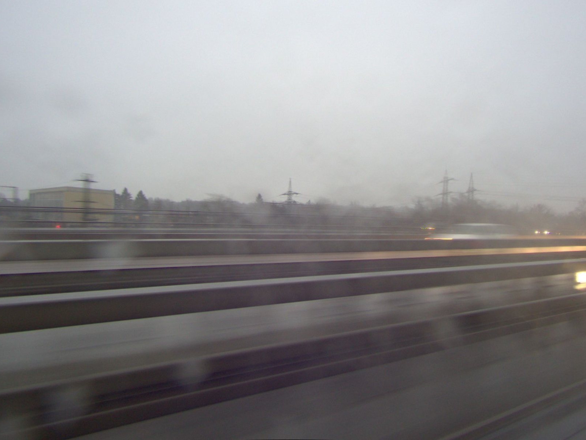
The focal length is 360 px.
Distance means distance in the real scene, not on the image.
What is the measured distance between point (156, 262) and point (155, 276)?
0.66 ft

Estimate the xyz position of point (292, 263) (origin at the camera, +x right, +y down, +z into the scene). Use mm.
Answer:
(-10, 543, 4703)

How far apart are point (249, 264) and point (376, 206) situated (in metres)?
25.2

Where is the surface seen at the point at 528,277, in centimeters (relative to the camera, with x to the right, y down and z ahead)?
(300, 70, 459)

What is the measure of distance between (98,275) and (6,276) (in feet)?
2.65

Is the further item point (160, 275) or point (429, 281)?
point (160, 275)

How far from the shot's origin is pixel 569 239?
7.59m

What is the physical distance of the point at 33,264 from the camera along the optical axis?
314 cm

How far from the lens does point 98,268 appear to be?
3.27 metres

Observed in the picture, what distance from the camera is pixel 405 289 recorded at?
10.5ft

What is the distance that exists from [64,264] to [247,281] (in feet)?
5.69

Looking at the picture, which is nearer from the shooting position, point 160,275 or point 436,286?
point 436,286

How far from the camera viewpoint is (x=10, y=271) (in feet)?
10.6

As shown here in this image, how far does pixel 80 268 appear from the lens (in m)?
3.49

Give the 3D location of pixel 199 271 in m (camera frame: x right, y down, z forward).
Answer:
(-1.07, 0.56, 4.08)

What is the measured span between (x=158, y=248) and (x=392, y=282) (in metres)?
2.21

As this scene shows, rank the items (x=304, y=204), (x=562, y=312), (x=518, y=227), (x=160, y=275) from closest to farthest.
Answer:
1. (x=160, y=275)
2. (x=562, y=312)
3. (x=518, y=227)
4. (x=304, y=204)

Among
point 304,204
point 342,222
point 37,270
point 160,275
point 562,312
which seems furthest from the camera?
point 304,204

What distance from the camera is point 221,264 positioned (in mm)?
4239

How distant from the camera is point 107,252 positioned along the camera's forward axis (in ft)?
10.6

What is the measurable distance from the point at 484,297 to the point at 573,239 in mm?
3738

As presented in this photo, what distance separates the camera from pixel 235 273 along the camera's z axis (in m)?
3.97

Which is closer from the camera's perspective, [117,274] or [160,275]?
[117,274]
